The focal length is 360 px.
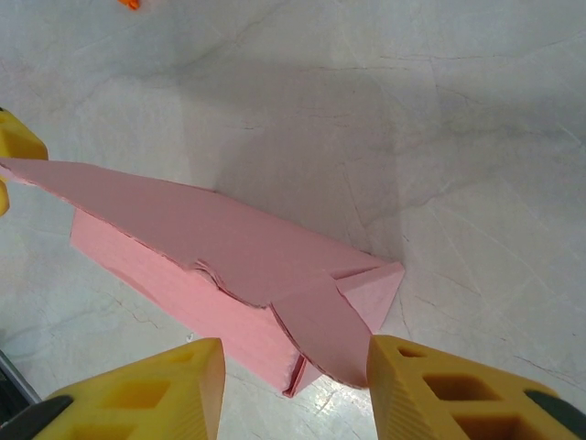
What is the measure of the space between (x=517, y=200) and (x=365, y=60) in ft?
0.393

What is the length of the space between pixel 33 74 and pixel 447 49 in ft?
1.530

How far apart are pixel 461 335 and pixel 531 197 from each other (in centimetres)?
7.8

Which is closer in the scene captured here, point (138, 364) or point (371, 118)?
point (138, 364)

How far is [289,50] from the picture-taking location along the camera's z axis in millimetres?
250

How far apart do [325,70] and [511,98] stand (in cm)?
11.1

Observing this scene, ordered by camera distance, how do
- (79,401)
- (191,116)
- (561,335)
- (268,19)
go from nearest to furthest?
(79,401) < (561,335) < (268,19) < (191,116)

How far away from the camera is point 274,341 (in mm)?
122

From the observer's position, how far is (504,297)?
0.179 meters

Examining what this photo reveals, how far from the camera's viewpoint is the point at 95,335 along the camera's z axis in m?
0.342

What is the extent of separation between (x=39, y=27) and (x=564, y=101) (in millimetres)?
532

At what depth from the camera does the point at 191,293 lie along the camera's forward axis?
142mm

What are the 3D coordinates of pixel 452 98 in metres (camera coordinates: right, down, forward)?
(0.090, -0.067, 0.196)

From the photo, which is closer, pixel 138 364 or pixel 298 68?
pixel 138 364

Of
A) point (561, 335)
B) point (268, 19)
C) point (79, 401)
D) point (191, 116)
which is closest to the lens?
point (79, 401)

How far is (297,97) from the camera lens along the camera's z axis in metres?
0.246

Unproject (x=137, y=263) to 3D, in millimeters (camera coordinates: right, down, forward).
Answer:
(-68, 19, 161)

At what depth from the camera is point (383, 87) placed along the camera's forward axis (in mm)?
216

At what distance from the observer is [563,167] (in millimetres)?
170

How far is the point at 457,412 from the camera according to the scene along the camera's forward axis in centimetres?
5.8

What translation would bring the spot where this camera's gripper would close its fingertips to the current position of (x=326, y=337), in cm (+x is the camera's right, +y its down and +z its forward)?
(0.9, -0.2, 0.8)

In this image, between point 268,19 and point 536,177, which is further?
point 268,19

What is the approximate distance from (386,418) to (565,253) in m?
0.145

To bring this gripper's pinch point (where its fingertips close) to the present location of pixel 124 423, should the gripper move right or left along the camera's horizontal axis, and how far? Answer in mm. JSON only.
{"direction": "left", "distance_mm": 28}

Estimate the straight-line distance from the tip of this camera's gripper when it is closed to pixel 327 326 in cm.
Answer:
1.7

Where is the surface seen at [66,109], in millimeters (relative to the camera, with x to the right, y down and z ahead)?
(-243, -122, 390)

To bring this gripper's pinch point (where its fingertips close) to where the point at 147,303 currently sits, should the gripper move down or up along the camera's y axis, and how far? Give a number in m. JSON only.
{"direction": "down", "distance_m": 0.036}
